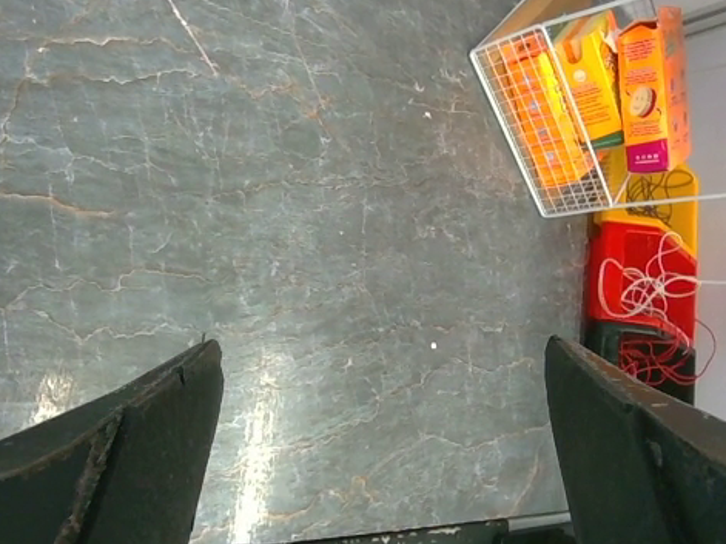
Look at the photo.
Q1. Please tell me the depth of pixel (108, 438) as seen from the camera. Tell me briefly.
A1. Measured from the camera, pixel (108, 438) is 3.6 inches away.

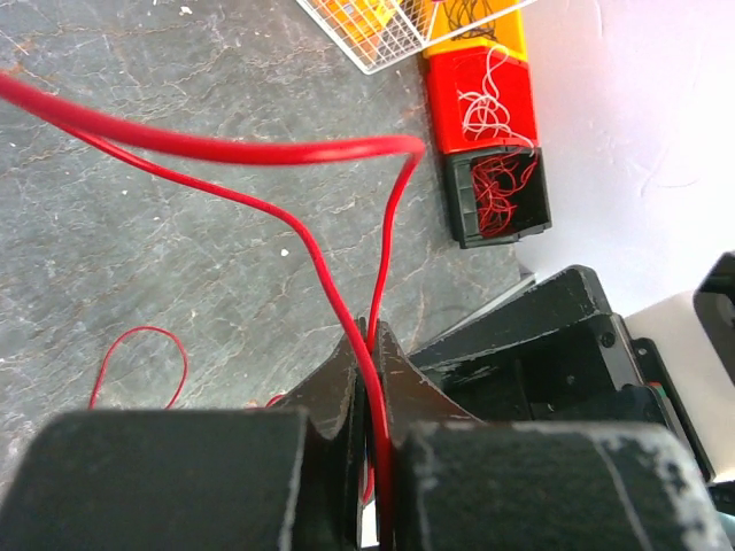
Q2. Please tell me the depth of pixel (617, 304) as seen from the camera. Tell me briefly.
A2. Measured from the camera, pixel (617, 304) is 28.4 inches away.

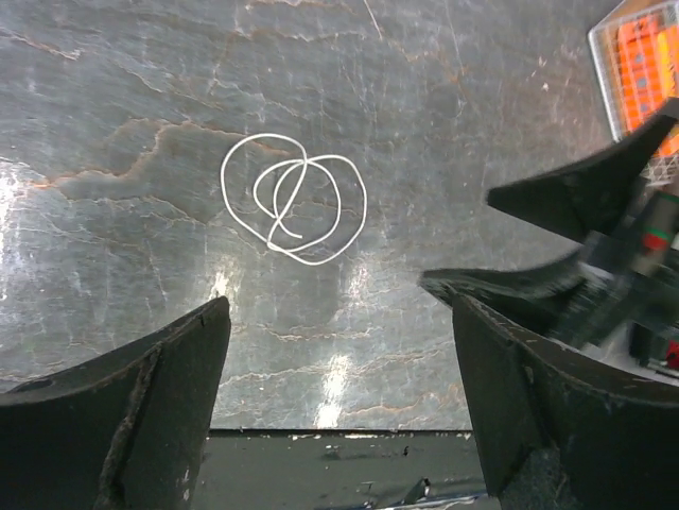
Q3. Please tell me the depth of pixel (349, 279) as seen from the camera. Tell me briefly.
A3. Measured from the camera, pixel (349, 279) is 12.1 inches away.

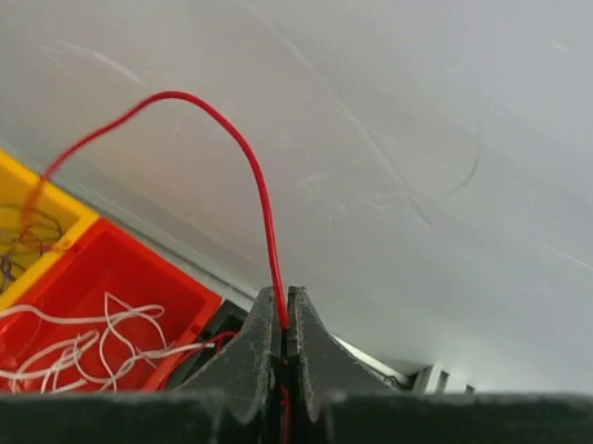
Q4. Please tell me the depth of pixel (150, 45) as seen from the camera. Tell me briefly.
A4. Measured from the camera, pixel (150, 45) is 13.6 inches away.

